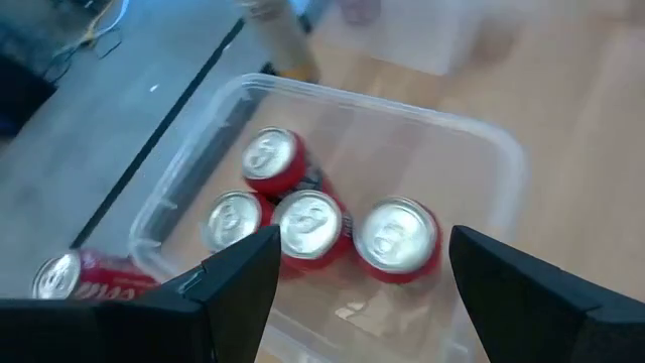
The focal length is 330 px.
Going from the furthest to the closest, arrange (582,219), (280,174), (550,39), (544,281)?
(550,39) → (582,219) → (280,174) → (544,281)

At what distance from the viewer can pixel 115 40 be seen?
232.1cm

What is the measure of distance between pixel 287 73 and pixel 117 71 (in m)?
2.277

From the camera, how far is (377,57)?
1.498 feet

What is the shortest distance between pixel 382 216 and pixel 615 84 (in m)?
0.327

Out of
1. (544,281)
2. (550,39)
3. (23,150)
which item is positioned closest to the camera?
(544,281)

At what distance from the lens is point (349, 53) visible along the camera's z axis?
18.64 inches

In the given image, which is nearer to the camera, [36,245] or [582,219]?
[582,219]

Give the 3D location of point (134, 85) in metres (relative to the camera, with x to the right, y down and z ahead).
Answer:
(-1.208, -0.628, 2.047)

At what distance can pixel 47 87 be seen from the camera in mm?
2276

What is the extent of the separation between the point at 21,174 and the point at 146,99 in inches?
36.77

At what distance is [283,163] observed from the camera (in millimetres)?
276

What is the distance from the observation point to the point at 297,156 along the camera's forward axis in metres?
0.280

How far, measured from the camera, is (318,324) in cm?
33.6

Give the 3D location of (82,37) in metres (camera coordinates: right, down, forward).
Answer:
(-1.859, -1.120, 2.464)

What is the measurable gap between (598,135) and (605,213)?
85 millimetres

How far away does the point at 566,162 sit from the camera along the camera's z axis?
1.090 ft

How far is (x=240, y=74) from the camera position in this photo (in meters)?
1.804

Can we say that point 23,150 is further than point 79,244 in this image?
Yes

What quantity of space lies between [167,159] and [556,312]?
6.134 feet

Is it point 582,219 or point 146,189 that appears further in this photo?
point 146,189

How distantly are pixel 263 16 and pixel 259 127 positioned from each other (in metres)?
0.153

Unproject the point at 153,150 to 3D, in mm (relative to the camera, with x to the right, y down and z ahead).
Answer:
(-933, -183, 1762)
